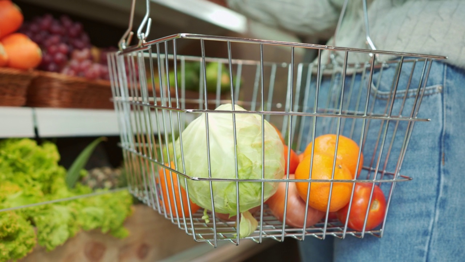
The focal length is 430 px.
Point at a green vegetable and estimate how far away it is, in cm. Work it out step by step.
Position in the image: (229, 162)
Edges: (203, 114), (254, 229)
Size in pixels = sqrt((254 - 203)^2 + (229 - 114)^2) = 126 px
Physical size: about 16.3 cm
Depth = focal length * physical size / size in pixels = 430 * 16.3 / 126 = 55.6 cm
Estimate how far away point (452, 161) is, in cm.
66.2
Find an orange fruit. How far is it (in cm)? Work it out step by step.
Position in the image: (343, 150)
Edges: (310, 142), (363, 161)
Size in pixels = sqrt((363 - 310)^2 + (161 - 142)^2) = 56 px
Physical size: about 8.4 cm
Depth = focal length * physical size / size in pixels = 430 * 8.4 / 56 = 64.5 cm
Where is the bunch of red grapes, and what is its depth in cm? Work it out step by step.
Position in the image: (67, 47)
Edges: (26, 21), (109, 75)
Size in pixels = sqrt((109 - 26)^2 + (75 - 21)^2) = 99 px
Physical size: about 26.3 cm
Depth = focal length * physical size / size in pixels = 430 * 26.3 / 99 = 114.2 cm
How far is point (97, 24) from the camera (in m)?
1.470
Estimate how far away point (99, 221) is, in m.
0.919
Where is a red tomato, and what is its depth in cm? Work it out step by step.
Position in the image: (292, 206)
Edges: (275, 193), (314, 223)
Size in pixels = sqrt((314 - 275)^2 + (223 - 193)^2) = 49 px
Physical size: about 7.5 cm
Depth = focal length * physical size / size in pixels = 430 * 7.5 / 49 = 65.8 cm
